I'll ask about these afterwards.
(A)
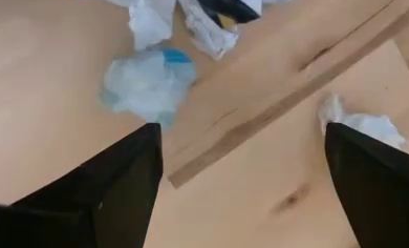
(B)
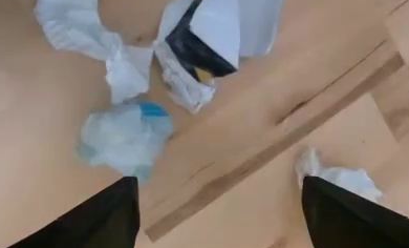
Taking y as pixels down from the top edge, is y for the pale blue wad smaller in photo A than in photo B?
yes

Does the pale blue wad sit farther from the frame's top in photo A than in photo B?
no

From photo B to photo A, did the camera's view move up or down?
down

